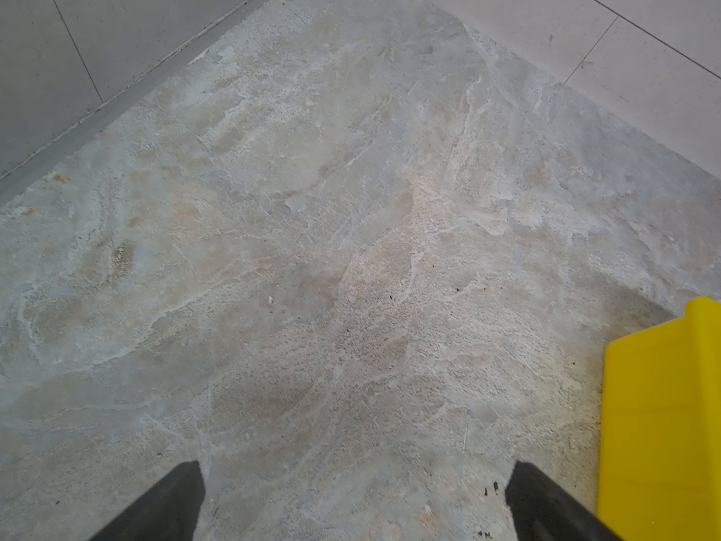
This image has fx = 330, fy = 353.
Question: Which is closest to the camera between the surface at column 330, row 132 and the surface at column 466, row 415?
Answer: The closer one is the surface at column 466, row 415.

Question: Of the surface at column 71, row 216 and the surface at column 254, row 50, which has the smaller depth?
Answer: It looks like the surface at column 71, row 216 is nearer.

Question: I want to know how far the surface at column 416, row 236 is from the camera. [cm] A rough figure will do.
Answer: Its depth is about 27 cm.

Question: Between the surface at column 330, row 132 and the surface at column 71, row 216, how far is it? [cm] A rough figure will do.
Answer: 19 cm

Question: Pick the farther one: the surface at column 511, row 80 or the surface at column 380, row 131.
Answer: Looks like the surface at column 511, row 80.

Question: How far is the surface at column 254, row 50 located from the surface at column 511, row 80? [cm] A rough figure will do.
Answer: ~30 cm

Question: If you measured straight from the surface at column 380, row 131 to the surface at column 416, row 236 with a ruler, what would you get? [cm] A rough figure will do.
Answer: That's roughly 11 cm.

